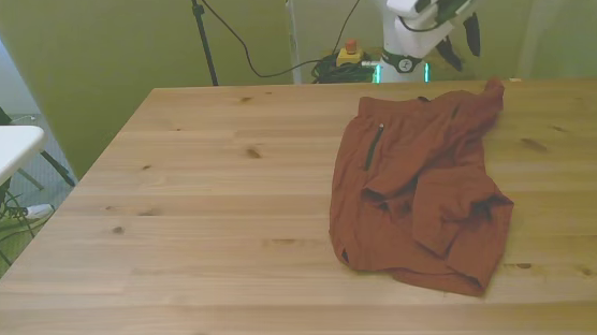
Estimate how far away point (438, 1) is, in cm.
66.9
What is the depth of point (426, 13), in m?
0.671
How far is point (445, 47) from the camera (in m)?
0.727
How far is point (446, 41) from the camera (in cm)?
72.3
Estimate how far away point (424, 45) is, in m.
0.694
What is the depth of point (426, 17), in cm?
67.8
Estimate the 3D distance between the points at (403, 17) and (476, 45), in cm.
17.7
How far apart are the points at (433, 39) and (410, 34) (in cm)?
5.3
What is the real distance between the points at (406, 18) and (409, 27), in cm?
1.4
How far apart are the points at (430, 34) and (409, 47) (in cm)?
4.2
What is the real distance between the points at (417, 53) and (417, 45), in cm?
1.3
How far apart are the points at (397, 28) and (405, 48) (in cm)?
3.8
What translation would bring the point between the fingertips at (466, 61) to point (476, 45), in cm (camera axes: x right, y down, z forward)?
1.2, -2.7, -1.9
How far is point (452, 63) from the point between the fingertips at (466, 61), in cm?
3.7
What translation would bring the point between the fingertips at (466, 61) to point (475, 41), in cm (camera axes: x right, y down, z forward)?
0.8, -3.3, -2.5
